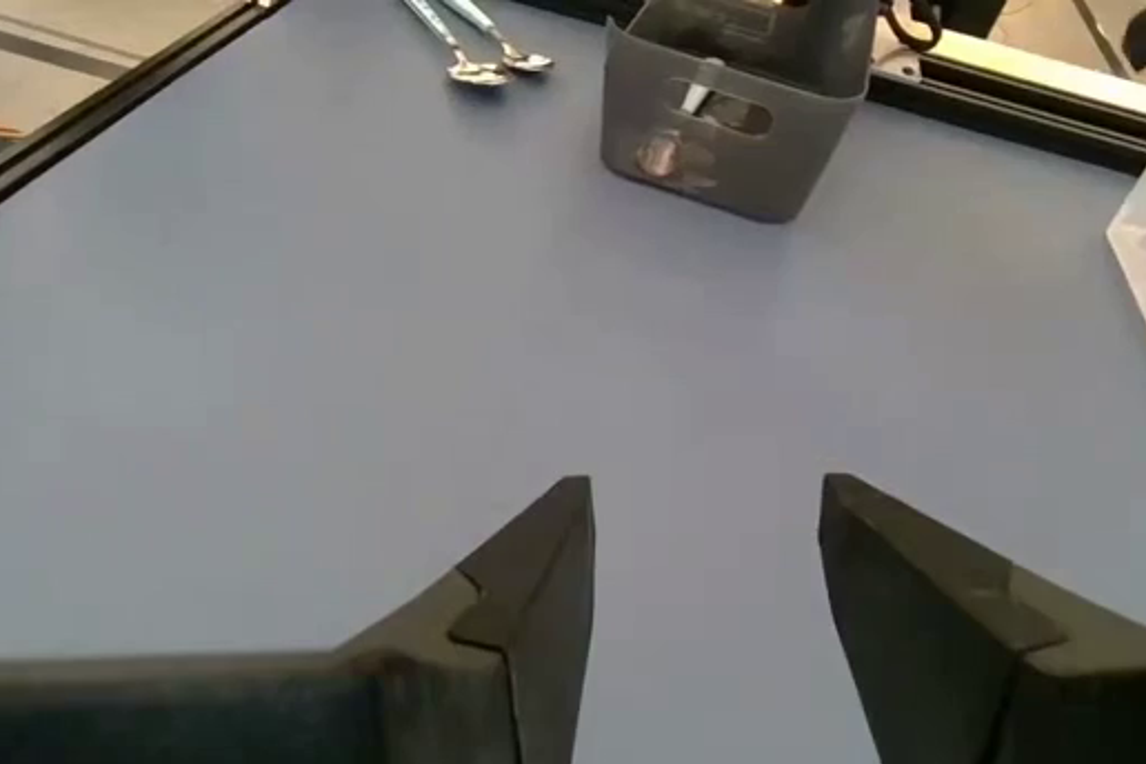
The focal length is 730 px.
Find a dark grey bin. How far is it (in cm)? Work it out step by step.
Position in the image: (734, 134)
Endpoints: (602, 112), (856, 112)
Apparent size = 856 - 602 = 254 px
Real size: about 12.9 cm
Distance = focal length * real size / apparent size = 730 * 12.9 / 254 = 37.1 cm
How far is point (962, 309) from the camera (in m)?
0.395
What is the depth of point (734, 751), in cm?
23.2
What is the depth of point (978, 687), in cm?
6.5
